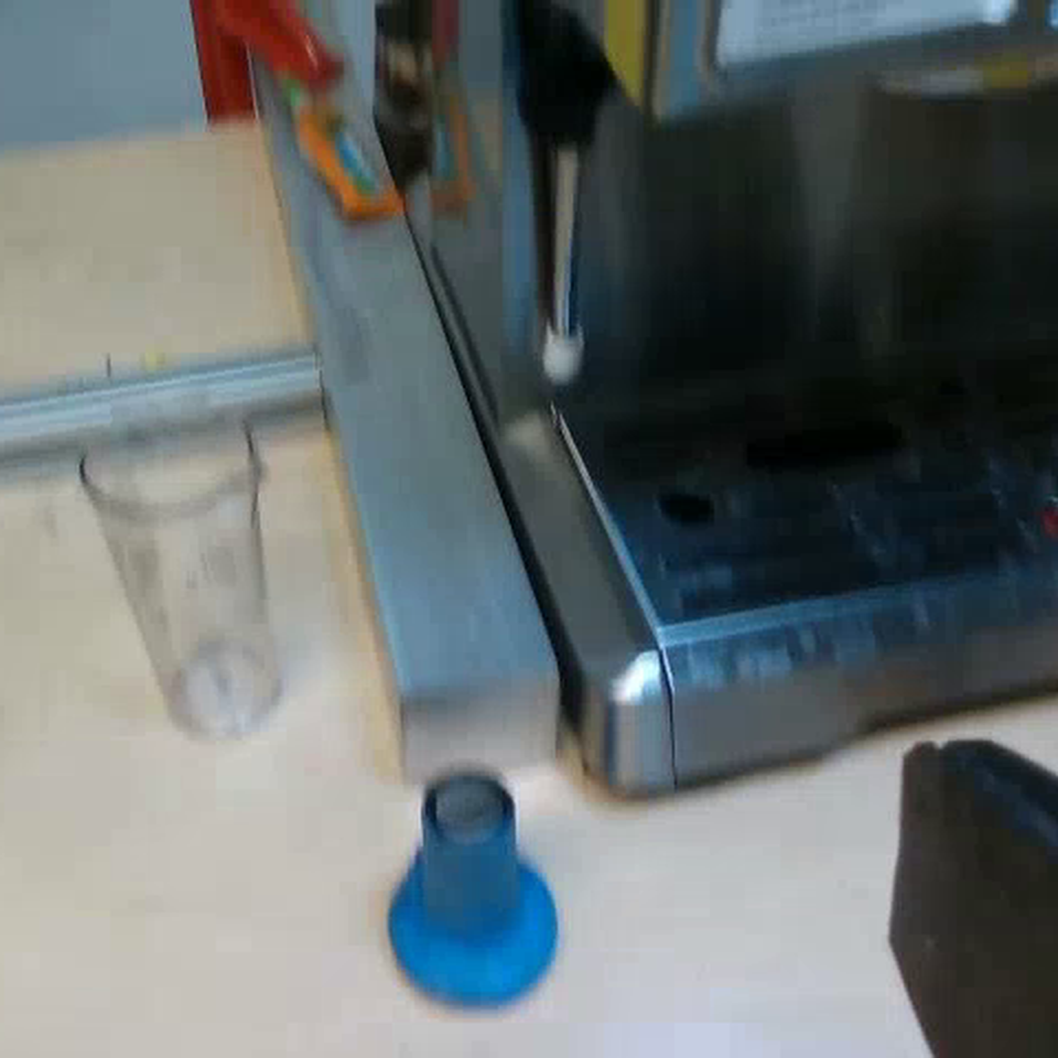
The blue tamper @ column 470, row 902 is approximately 4.5 centimeters in width.
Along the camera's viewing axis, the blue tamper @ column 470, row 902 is 37.8 centimeters out.
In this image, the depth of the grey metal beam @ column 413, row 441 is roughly 49.0 centimeters.
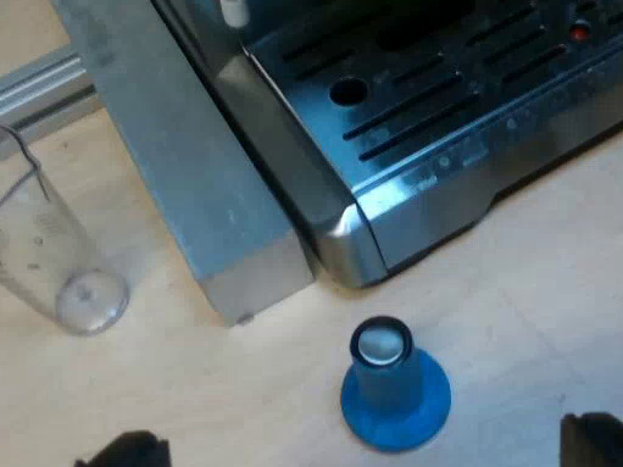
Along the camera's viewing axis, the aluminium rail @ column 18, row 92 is 43.7 centimeters out.
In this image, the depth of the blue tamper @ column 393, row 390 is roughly 30.0 centimeters.
